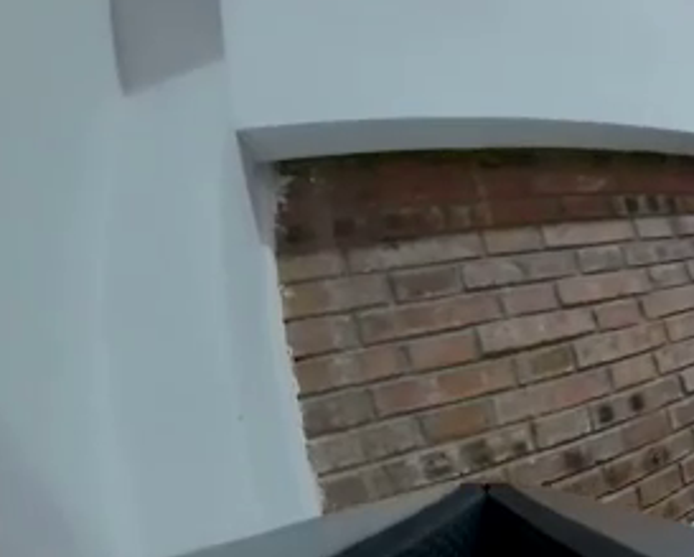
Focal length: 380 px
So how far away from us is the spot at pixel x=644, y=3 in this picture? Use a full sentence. In this image, the depth of the spot at pixel x=644, y=3 is roughly 27.0 inches.
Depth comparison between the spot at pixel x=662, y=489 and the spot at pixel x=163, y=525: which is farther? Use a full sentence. Between the spot at pixel x=662, y=489 and the spot at pixel x=163, y=525, the one lying at greater depth is the spot at pixel x=662, y=489.
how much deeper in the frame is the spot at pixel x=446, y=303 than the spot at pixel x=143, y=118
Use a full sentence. The range offset of the spot at pixel x=446, y=303 beyond the spot at pixel x=143, y=118 is 5.2 inches.
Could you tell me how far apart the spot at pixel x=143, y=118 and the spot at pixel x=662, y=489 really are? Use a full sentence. The actual distance between the spot at pixel x=143, y=118 and the spot at pixel x=662, y=489 is close to 41.7 inches.
